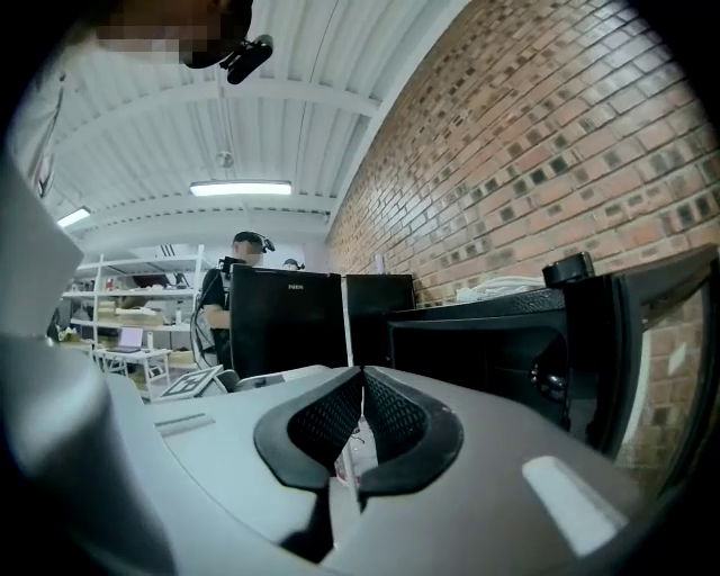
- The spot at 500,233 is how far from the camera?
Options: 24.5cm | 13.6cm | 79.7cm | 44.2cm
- 44.2cm
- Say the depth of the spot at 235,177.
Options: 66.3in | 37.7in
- 66.3in
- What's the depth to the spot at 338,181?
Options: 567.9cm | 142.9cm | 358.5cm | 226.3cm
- 226.3cm
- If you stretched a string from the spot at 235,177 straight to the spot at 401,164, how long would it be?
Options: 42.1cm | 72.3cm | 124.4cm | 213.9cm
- 213.9cm
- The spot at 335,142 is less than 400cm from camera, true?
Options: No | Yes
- Yes
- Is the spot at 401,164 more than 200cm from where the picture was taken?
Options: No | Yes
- No
